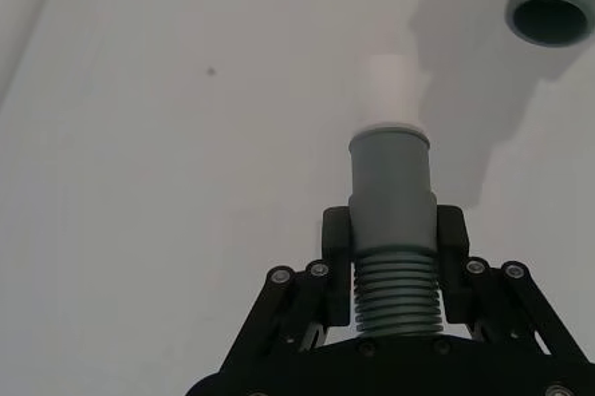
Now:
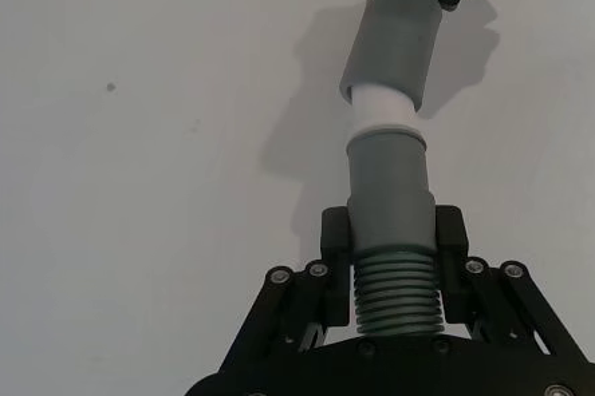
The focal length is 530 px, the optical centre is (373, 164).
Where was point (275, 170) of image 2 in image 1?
hidden
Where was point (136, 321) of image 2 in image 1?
[244, 285]
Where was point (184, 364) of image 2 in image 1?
hidden
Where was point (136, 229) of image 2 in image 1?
[240, 202]
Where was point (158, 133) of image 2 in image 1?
[257, 112]
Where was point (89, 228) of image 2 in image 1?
[199, 200]
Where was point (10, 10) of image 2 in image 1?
out of view
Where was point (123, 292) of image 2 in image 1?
[232, 259]
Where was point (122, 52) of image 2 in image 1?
[220, 36]
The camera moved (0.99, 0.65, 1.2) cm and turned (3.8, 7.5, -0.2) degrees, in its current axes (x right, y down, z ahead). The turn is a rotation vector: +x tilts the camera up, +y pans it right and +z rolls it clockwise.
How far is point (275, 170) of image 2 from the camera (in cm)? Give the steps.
In image 1: hidden, so can't triangulate
Depth by eye ≈ 27.3 cm
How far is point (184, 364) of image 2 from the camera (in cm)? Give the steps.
In image 1: hidden, so can't triangulate
Depth by eye ≈ 23.9 cm
